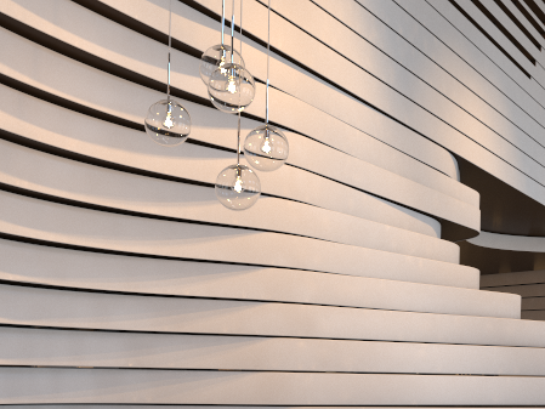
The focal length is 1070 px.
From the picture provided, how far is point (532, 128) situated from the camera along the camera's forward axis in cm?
993

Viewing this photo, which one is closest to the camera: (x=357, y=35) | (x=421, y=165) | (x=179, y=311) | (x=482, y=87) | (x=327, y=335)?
(x=179, y=311)

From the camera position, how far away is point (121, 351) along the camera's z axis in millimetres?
5252

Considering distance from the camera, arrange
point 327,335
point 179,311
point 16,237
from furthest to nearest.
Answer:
point 327,335 → point 179,311 → point 16,237

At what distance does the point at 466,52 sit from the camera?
327 inches

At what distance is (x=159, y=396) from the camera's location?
5.35 m

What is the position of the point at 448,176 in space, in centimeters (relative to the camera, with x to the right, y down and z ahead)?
(129, -20, 799)

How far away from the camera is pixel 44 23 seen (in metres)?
4.28

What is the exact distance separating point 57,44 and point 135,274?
1224mm

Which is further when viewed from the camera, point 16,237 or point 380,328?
point 380,328

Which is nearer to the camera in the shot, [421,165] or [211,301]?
[211,301]

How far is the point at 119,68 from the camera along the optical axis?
4.75 m

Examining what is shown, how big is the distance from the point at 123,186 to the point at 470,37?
4.21 metres

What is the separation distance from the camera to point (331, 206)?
6104 millimetres

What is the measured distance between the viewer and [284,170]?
5.69 metres

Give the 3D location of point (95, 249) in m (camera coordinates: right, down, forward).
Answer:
(-0.82, 0.21, 5.06)

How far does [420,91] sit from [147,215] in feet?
9.34

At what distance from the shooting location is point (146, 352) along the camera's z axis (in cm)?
531

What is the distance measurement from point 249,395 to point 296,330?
0.43m

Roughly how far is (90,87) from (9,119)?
0.47 meters

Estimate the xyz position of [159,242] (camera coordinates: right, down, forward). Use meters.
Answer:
(-0.54, 0.18, 5.21)

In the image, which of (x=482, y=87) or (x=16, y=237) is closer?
(x=16, y=237)

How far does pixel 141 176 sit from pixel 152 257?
482 millimetres
